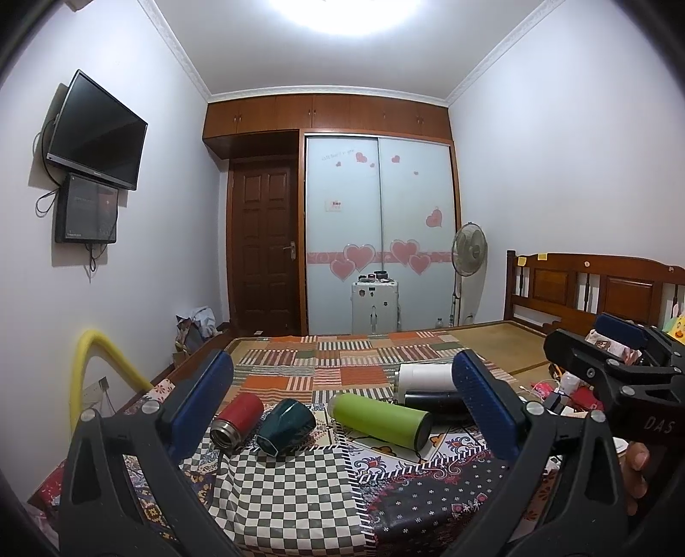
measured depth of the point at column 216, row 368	3.7 inches
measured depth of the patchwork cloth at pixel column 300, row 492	10.0 inches
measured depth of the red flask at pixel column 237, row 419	13.9 inches
